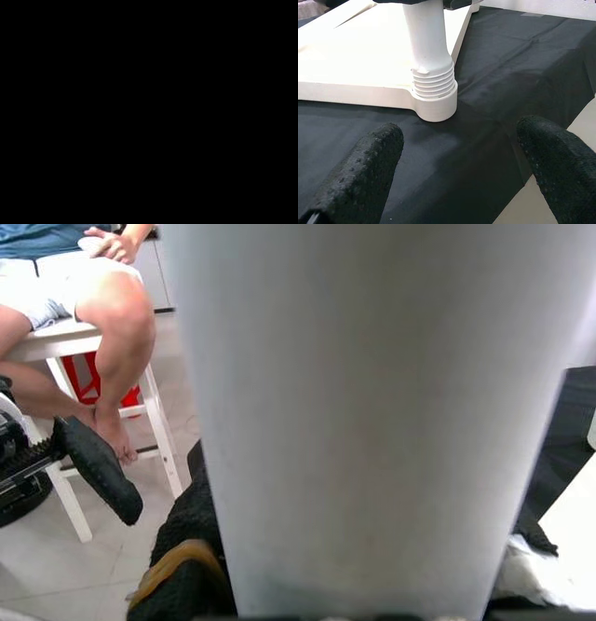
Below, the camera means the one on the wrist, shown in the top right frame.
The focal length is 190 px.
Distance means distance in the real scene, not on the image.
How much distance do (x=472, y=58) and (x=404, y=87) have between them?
0.18 m

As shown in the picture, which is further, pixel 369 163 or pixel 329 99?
pixel 329 99

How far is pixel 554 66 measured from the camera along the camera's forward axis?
12.46 inches

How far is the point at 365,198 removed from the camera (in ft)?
0.20

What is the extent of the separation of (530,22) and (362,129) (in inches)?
18.71

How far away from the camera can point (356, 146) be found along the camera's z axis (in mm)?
72

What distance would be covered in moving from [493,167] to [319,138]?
0.21 m

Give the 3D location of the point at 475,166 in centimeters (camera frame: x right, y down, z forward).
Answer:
(2.9, 5.8, 19.9)

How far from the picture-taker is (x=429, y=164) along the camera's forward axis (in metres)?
0.20

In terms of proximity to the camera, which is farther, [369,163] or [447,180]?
[447,180]

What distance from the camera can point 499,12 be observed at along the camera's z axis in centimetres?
57.4

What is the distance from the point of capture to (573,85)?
0.34 m

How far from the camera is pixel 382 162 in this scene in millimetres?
74

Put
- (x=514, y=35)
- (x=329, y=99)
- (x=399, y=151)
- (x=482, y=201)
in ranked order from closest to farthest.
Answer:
(x=399, y=151) → (x=482, y=201) → (x=329, y=99) → (x=514, y=35)

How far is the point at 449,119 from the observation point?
0.24 metres

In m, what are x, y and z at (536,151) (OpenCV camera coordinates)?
(0.039, 0.018, 0.084)

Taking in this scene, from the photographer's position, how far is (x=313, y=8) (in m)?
0.97

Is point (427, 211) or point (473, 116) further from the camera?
point (473, 116)

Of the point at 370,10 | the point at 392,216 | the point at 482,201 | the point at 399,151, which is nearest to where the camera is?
the point at 399,151

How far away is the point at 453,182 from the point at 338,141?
0.15 m

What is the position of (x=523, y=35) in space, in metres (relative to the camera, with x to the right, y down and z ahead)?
(0.169, -0.171, 0.421)

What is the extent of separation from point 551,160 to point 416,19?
0.15 meters

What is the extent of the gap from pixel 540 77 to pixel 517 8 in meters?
0.40
